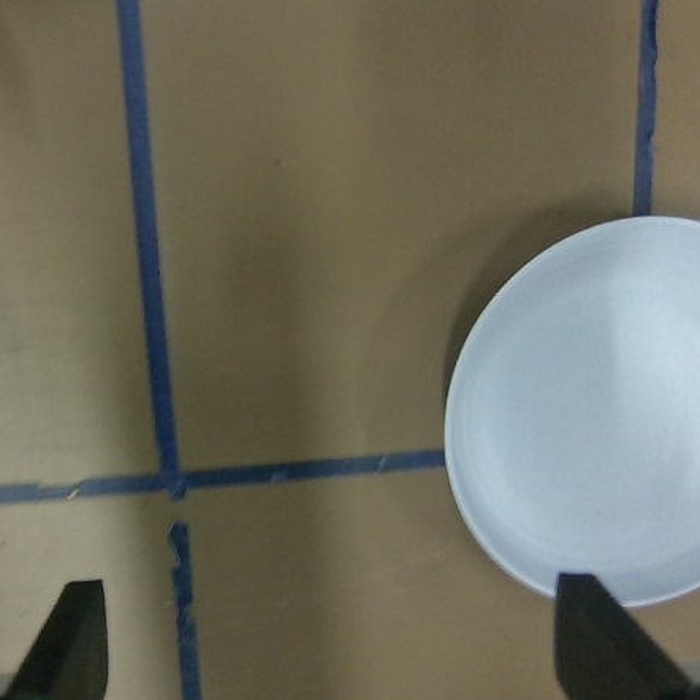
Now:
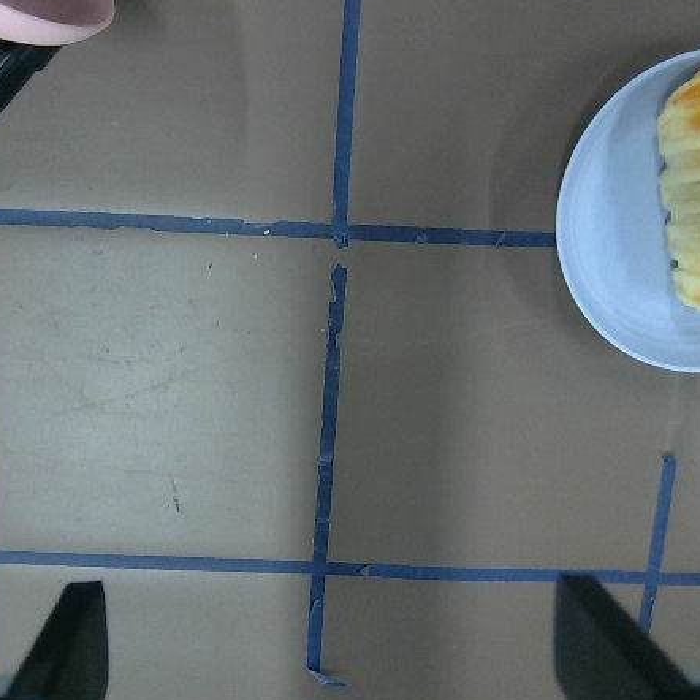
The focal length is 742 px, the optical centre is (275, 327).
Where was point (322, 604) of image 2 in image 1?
out of view
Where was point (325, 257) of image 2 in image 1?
[157, 515]
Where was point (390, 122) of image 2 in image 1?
[219, 339]
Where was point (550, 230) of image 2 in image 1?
[439, 447]
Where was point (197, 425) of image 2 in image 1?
out of view
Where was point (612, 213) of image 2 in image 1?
[515, 417]
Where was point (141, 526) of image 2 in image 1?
out of view
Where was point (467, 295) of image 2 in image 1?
[348, 536]
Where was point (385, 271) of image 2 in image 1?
[238, 522]
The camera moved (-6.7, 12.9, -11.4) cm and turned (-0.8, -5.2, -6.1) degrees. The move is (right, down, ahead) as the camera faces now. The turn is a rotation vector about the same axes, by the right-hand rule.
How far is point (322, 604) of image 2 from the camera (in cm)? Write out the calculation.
Match in image 1: out of view, so can't triangulate
Depth by eye ~ 54.2 cm
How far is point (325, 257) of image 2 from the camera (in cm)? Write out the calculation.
Match in image 1: (157, 515)
Lens distortion: small
Without the rotation = (157, 515) rotated by (0.8, 5.2, 6.1) degrees = (207, 492)
Disparity in y = 492 - 257 = 235 px
Pixels from centre = 492 - 327 = 165 px
Depth = (focal length * move down - pixels from centre * move ahead) / disparity = (742 * 12.9 - 165 * (-11.4)) / 235 = (9571.8 - (-1881)) / 235 = 11452.8 / 235 = 48.7 cm
